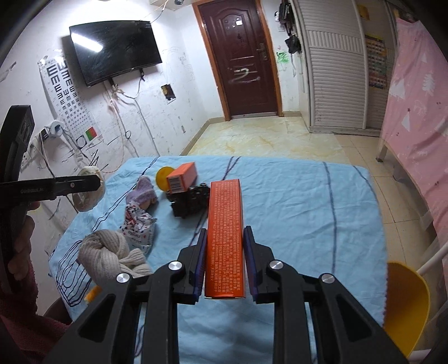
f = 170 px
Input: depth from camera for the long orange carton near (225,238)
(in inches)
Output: 4.3
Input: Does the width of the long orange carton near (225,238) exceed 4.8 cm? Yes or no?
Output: no
